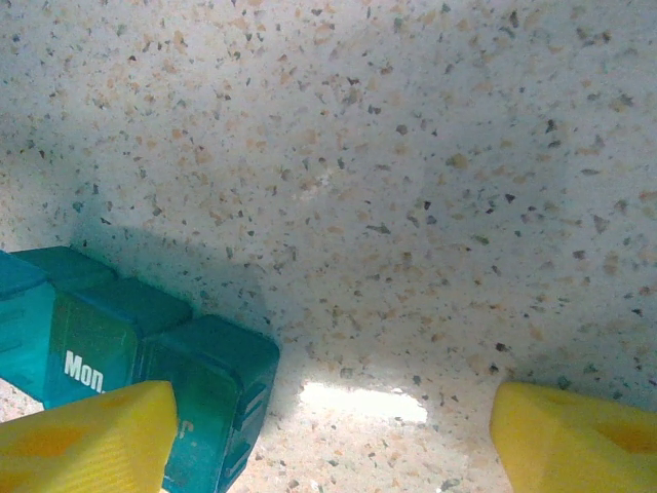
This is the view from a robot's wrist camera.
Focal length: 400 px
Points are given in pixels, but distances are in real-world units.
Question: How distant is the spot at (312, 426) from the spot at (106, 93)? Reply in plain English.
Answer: The estimated distance from the spot at (312, 426) to the spot at (106, 93) is 111mm.

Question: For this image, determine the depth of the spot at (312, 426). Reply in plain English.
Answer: The camera sees the spot at (312, 426) at a depth of 110mm.

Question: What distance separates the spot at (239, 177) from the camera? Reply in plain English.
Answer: From the lens, the spot at (239, 177) is about 105mm away.

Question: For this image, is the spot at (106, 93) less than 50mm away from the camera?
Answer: Nope.

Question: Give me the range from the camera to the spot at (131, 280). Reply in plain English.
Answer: The photo places the spot at (131, 280) at a depth of 119mm.

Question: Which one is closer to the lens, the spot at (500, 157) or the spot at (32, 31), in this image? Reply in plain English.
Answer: Of the spot at (500, 157) and the spot at (32, 31), the shallower in depth is the spot at (500, 157).

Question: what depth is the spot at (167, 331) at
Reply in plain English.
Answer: The spot at (167, 331) is at a depth of 101mm.

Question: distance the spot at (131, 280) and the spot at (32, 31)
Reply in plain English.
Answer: The distance from the spot at (131, 280) to the spot at (32, 31) is 82mm.

